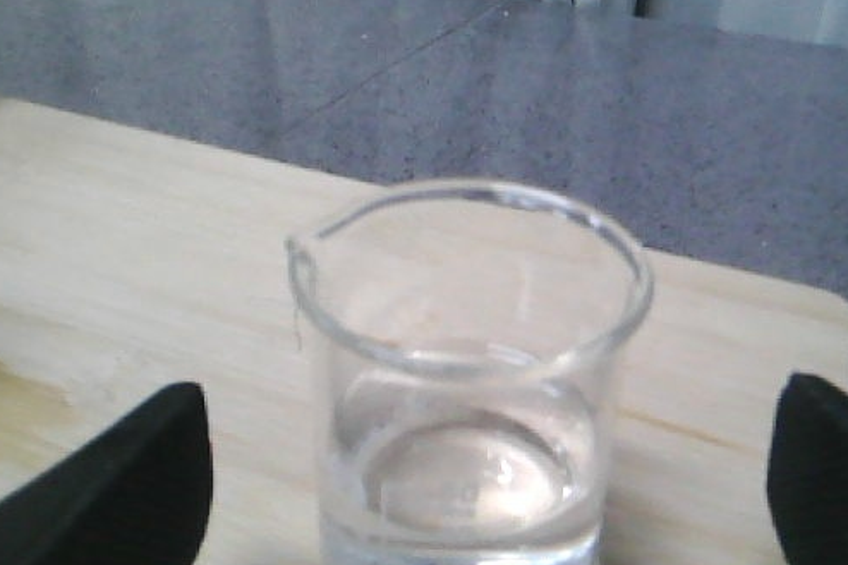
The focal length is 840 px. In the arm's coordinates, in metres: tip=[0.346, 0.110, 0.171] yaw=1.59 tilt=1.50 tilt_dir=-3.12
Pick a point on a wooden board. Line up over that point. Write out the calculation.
Wooden board: at (117, 256)
Going straight down, the gripper lands at: (506, 504)
Offset right in the picture ≈ -0.099 m
Offset up in the picture ≈ 0.102 m
Picture right, in the arm's axes = (cos(yaw), sin(yaw)) = (cos(1.59), sin(1.59)) = (-0.019, 1.000)
Picture up, in the arm's axes = (-sin(yaw), cos(yaw)) = (-1.000, -0.019)
Move = offset right × picture right + offset up × picture up = -0.099 × (-0.019, 1.000) + 0.102 × (-1.000, -0.019) = (-0.100, -0.101) m
Goal = tip + move = (0.346, 0.110) + (-0.100, -0.101) = (0.246, 0.009) m
Distance to move = √((-0.100)² + (-0.101)²) = 0.142 m
Lined up already (within 0.02 m)? 0.142 ≥ 0.02, so no
